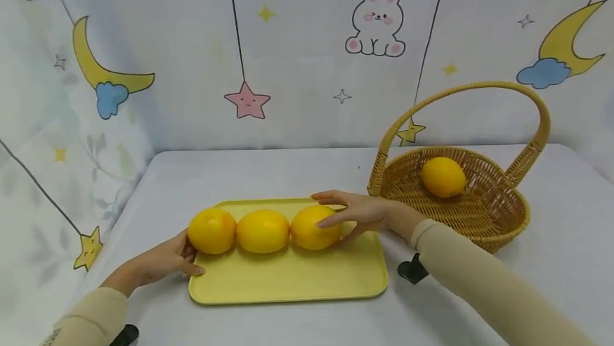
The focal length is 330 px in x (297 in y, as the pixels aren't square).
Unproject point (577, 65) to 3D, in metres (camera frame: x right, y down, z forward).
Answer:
(0.578, -0.256, 0.691)

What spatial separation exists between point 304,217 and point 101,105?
0.446m

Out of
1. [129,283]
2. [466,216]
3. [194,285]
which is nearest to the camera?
[129,283]

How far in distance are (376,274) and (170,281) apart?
323 mm

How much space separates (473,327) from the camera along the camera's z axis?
46.9 centimetres

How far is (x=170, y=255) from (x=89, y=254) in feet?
0.582

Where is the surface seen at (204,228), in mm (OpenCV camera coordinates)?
(-158, 95, 517)

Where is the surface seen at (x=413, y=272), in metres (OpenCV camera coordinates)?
(0.147, 0.152, 0.462)

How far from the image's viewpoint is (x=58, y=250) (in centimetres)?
47.8

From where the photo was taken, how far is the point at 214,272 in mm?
534

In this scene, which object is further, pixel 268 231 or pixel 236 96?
pixel 236 96

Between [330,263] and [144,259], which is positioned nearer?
[144,259]

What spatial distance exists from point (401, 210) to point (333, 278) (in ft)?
0.556

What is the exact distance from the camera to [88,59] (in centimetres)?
58.4

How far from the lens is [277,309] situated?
487 mm

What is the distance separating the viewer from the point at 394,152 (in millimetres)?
670

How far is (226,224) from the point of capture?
1.746 feet

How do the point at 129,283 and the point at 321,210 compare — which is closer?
the point at 129,283

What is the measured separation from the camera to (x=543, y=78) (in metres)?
0.708

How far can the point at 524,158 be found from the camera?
21.66 inches

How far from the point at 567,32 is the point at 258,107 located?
64.2 cm

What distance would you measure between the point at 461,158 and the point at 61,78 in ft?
2.378

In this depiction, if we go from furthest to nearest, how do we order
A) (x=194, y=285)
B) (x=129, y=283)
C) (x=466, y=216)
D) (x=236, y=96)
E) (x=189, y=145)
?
(x=189, y=145) → (x=236, y=96) → (x=466, y=216) → (x=194, y=285) → (x=129, y=283)
